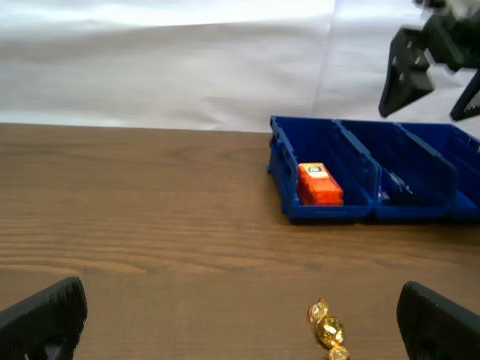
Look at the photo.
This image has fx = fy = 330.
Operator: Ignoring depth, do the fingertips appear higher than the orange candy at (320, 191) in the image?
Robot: No.
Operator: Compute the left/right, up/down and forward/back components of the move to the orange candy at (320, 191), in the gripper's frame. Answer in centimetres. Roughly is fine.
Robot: It's 8 centimetres to the right, 11 centimetres down and 28 centimetres forward.
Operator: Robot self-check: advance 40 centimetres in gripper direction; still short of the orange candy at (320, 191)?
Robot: No
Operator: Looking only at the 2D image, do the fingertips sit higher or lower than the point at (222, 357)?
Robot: In the 2D image, the fingertips appear higher than the point at (222, 357).
